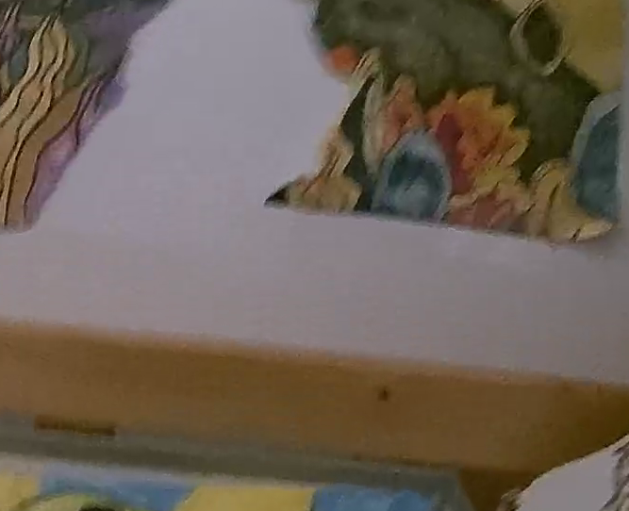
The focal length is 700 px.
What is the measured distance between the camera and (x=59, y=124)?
46.4 cm

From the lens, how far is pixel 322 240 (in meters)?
0.46

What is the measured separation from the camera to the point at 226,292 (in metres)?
0.46

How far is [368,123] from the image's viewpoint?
466 mm

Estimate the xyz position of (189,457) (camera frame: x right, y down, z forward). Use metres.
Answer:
(-0.069, 0.112, 0.376)

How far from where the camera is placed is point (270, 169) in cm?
46.4

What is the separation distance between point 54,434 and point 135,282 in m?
0.12

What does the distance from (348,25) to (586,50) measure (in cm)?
17.0

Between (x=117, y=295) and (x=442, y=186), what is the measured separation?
228mm

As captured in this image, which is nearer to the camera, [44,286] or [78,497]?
[78,497]

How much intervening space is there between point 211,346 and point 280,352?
1.53 inches

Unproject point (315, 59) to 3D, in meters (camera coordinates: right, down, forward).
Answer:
(0.003, -0.133, 0.468)

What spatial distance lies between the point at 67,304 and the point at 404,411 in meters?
0.24

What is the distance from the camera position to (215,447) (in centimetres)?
37.8

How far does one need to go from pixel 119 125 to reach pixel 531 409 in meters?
0.32

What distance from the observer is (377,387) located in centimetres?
38.5

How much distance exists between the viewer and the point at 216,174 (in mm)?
463

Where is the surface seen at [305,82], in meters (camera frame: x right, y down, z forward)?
(-0.004, -0.117, 0.467)

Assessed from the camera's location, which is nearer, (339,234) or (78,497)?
(78,497)

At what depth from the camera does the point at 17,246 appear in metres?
0.46

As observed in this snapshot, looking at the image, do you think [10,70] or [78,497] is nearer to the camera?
[78,497]
